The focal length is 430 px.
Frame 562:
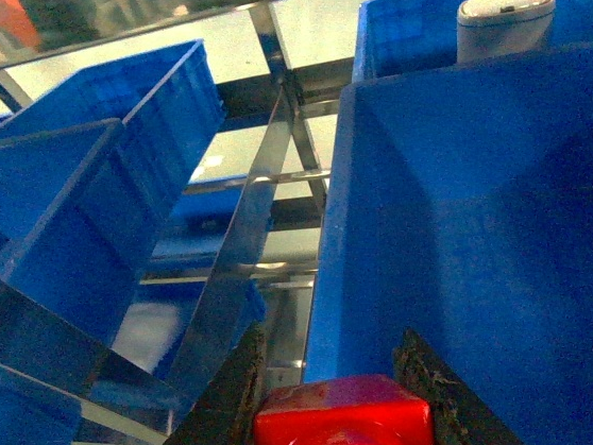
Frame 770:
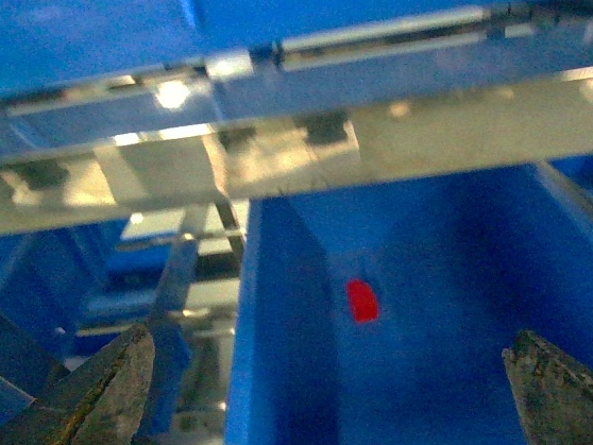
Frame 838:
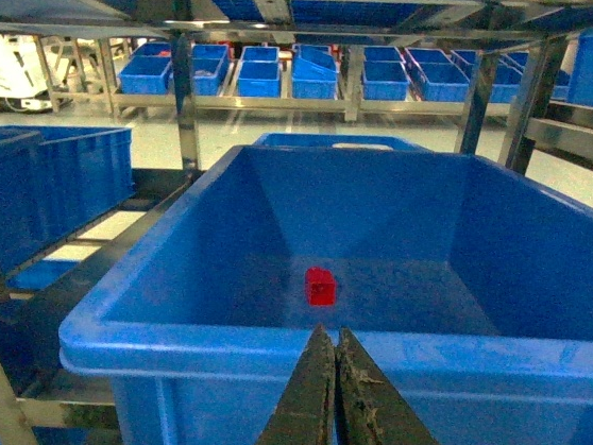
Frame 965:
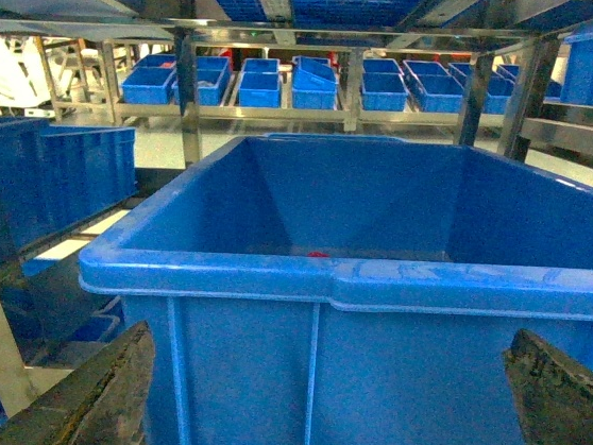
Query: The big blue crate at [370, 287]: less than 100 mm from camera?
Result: no
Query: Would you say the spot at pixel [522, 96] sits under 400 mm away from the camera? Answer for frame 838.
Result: no
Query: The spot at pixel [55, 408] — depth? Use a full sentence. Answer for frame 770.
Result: From the lens, the spot at pixel [55, 408] is about 67 mm away.
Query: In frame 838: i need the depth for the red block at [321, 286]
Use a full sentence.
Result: Along the camera's viewing axis, the red block at [321, 286] is 529 mm out.
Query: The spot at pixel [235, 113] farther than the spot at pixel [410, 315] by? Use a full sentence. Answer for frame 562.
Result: The spot at pixel [235, 113] is more remote from the camera than the spot at pixel [410, 315] by 535 mm.
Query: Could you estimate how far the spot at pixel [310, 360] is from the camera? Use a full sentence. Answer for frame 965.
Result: Relative to the camera, the spot at pixel [310, 360] sits at a depth of 199 mm.
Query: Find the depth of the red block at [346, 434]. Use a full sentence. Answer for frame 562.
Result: The range from the camera to the red block at [346, 434] is 71 mm.
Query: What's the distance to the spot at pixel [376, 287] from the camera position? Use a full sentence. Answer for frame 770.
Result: Looking through the camera, the spot at pixel [376, 287] is about 617 mm away.
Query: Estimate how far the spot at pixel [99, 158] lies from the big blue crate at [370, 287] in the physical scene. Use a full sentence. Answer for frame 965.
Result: The real-world distance between the big blue crate at [370, 287] and the spot at pixel [99, 158] is approximately 852 mm.
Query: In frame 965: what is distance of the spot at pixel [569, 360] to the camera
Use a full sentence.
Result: The camera is separated from the spot at pixel [569, 360] by 84 mm.
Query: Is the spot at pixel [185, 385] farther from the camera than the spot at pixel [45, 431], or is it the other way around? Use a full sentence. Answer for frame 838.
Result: Looking at the spot at pixel [185, 385] and the spot at pixel [45, 431], the one further back is the spot at pixel [45, 431].
